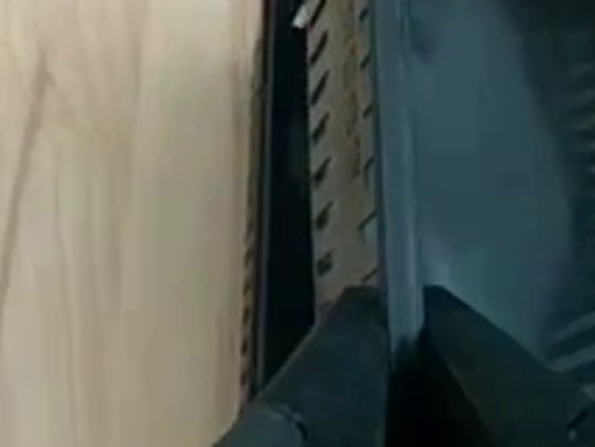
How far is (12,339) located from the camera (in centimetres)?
19.7

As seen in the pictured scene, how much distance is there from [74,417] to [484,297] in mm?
92

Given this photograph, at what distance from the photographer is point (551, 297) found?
168mm

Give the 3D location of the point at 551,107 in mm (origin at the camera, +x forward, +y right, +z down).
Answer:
(181, 51, -23)

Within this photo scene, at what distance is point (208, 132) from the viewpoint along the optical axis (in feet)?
0.76

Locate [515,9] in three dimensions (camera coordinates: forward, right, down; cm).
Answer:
(18.6, 4.5, -4.5)

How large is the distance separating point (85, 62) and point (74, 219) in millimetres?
42

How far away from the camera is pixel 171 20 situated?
0.781ft

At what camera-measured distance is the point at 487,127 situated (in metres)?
0.17

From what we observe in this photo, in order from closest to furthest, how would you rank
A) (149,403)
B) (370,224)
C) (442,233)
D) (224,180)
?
1. (370,224)
2. (442,233)
3. (149,403)
4. (224,180)

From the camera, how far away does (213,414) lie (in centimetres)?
20.7

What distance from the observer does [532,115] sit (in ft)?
0.59

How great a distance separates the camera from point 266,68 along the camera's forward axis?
0.552ft

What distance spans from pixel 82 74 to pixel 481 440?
0.572 ft

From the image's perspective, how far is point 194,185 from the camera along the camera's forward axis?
22.4 centimetres

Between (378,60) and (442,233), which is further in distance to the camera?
(442,233)

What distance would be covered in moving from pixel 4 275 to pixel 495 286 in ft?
0.35

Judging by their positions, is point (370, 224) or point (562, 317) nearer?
point (370, 224)

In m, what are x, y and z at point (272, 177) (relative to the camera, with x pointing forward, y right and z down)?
(0.159, -0.004, -0.008)

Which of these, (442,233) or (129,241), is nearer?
(442,233)

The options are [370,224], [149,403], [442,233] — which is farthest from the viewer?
[149,403]

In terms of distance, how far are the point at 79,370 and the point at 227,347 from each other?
0.03m

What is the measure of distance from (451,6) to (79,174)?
0.312 feet
